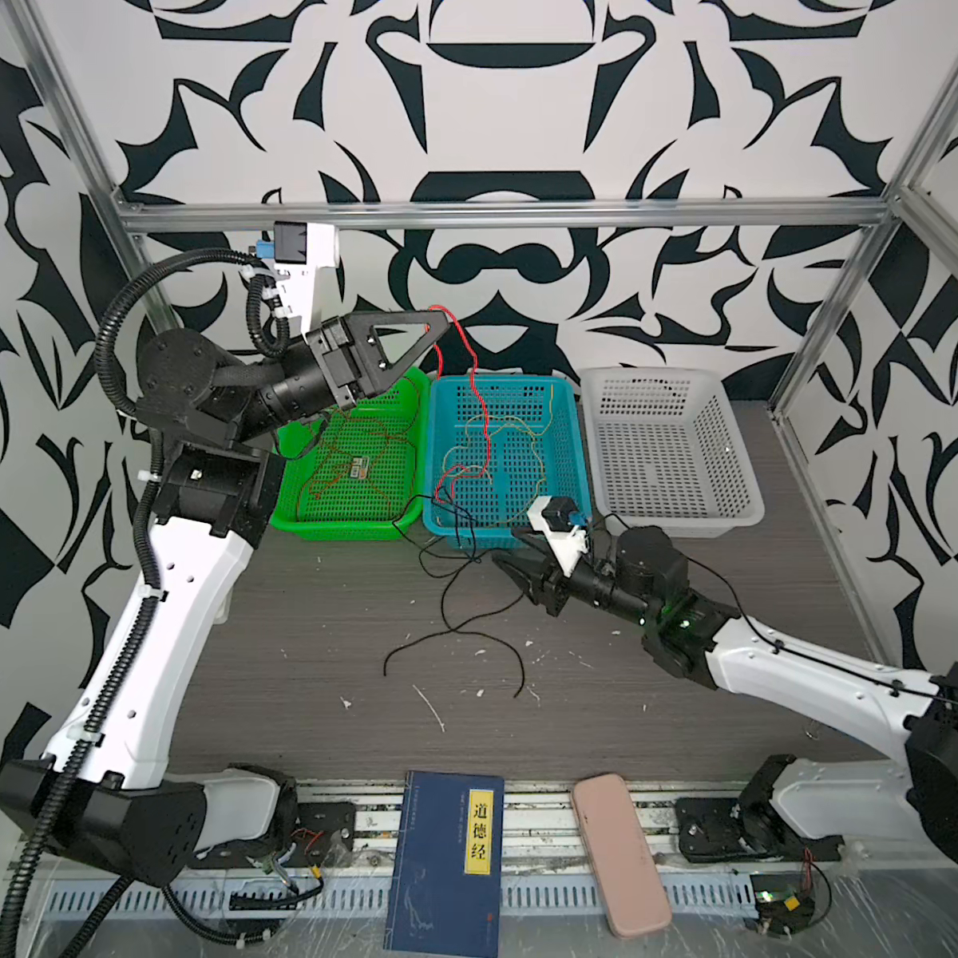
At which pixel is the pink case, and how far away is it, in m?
(635, 901), 0.693 m
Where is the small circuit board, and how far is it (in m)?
(778, 899), 0.720 m
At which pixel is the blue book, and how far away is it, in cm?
(445, 899), 69.8 cm
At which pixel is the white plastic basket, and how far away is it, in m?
(669, 450), 1.163 m
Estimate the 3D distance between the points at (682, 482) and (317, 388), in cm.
82.3
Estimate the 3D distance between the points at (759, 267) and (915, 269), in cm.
23.4
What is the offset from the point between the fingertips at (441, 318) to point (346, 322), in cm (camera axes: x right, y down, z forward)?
-7.3, 1.0, -2.5
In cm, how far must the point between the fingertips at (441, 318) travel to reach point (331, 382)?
10.8
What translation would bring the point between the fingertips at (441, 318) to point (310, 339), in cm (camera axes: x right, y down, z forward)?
-9.5, 2.8, -4.9
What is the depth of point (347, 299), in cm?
110.3
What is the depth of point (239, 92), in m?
0.838
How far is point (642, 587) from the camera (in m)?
0.627
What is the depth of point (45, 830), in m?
0.354
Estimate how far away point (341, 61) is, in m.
0.809
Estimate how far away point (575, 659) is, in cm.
90.7
